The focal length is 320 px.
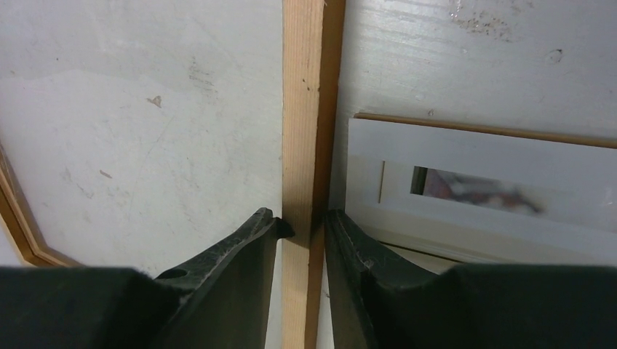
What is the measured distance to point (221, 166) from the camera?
173 millimetres

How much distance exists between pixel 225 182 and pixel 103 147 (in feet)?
0.34

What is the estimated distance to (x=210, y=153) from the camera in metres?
0.17

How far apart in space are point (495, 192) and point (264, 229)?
0.279ft

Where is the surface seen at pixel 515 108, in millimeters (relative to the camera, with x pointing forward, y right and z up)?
(103, 69, 22)

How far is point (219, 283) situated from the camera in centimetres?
6.3

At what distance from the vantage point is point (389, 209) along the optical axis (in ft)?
0.45

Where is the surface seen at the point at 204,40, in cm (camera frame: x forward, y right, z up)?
(14.4, -4.6, 6.1)

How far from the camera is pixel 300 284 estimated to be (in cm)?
16.1

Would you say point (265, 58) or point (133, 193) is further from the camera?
point (133, 193)

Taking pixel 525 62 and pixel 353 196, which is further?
pixel 353 196

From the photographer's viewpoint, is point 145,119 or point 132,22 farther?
point 145,119

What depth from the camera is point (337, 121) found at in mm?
132

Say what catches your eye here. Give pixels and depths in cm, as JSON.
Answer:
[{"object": "pale sheet", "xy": [473, 189], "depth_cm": 11.7}]

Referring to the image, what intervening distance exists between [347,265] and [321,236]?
0.215 ft

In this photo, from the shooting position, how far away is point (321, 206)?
14.5cm

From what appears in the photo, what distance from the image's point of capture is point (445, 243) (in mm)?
132

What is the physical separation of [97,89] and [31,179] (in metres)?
0.17
